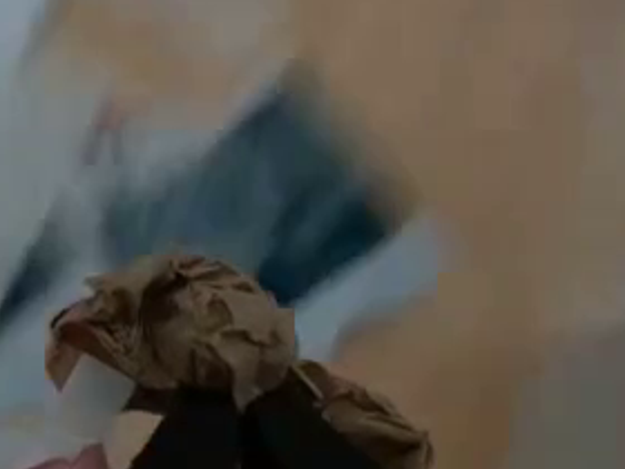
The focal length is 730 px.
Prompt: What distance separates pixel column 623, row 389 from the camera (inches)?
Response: Roughly 9.9 inches.

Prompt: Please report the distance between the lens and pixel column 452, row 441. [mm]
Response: Roughly 260 millimeters.

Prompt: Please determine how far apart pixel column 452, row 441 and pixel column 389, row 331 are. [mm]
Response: Roughly 47 millimeters.

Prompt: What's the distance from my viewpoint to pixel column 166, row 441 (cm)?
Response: Roughly 8.0 centimeters.

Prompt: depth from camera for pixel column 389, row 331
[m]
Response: Roughly 0.286 meters.

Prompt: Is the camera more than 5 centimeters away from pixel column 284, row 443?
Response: Yes.

